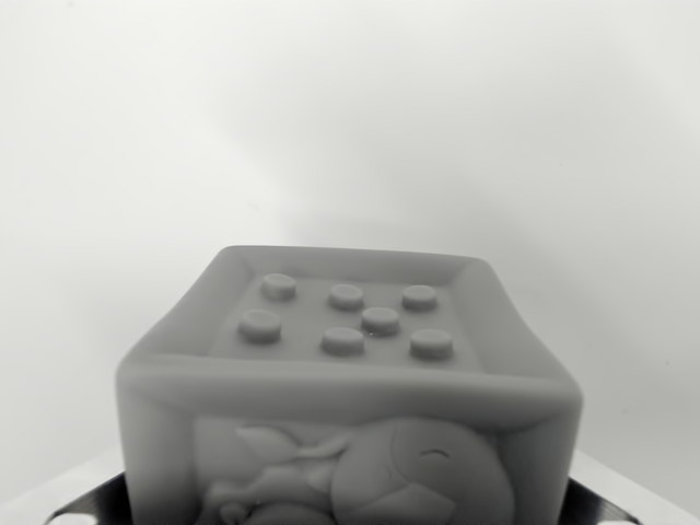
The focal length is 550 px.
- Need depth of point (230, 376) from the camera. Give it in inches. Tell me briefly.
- Relative to the camera, point (230, 376) sits at a depth of 2.6 in.
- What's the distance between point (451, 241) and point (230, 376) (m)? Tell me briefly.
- A string stretched from point (451, 241) to point (230, 376) would measure 0.106 m.
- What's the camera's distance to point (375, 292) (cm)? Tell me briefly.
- The estimated depth of point (375, 292) from the camera is 9.7 cm.
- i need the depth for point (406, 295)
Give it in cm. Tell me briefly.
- From where the picture was taken, point (406, 295) is about 9.3 cm away.
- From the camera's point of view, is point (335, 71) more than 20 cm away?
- no
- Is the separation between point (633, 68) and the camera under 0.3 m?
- yes
